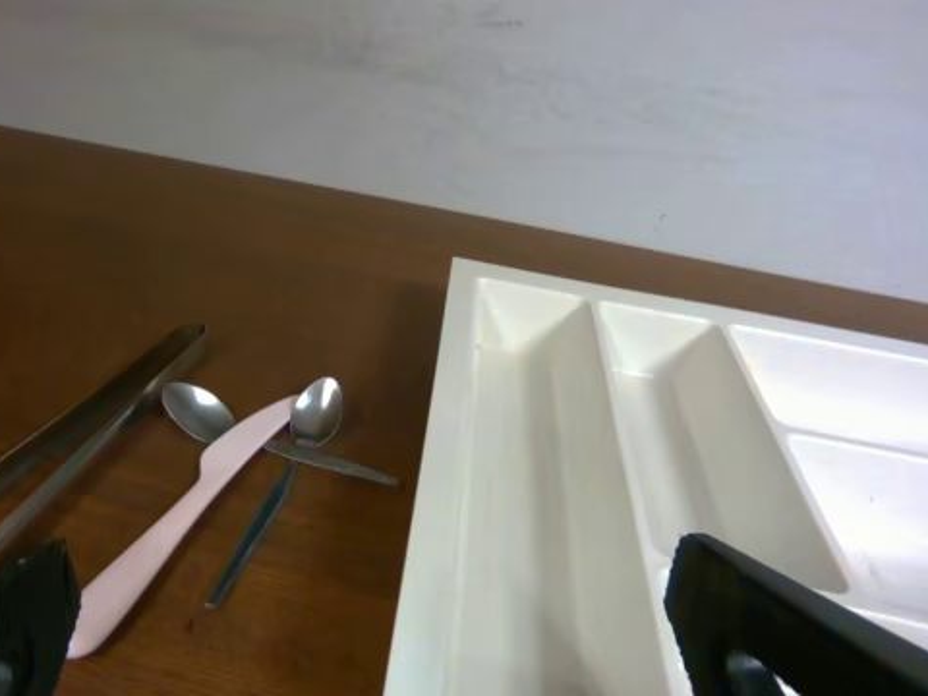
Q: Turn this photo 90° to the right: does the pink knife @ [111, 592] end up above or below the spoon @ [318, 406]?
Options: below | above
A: above
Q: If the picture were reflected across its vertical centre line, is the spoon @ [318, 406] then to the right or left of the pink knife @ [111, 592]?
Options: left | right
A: left
